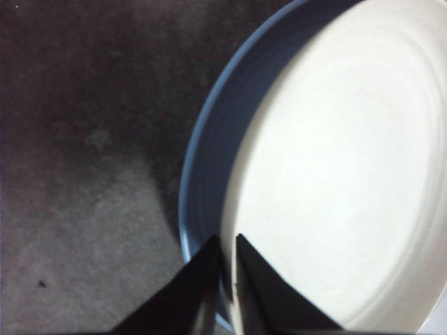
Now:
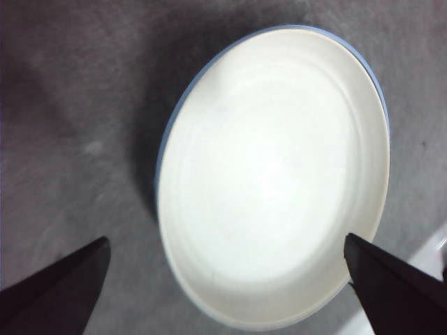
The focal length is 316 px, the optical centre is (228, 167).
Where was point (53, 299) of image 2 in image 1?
on the gripper
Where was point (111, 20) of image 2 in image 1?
out of view
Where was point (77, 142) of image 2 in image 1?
[74, 129]
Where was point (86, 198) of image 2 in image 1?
[83, 204]
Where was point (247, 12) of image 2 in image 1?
out of view
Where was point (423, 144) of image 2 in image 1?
out of view
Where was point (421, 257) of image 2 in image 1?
out of view
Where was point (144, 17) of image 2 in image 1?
out of view
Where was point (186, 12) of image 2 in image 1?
out of view
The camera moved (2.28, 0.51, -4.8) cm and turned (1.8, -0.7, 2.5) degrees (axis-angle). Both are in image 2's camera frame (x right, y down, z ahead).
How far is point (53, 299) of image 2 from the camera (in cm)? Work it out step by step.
In image 1: it moves with the camera, so can't triangulate
Depth by eye: about 8.9 cm
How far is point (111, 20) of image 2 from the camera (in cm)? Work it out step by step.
In image 1: out of view, so can't triangulate
Depth by eye: about 17.6 cm
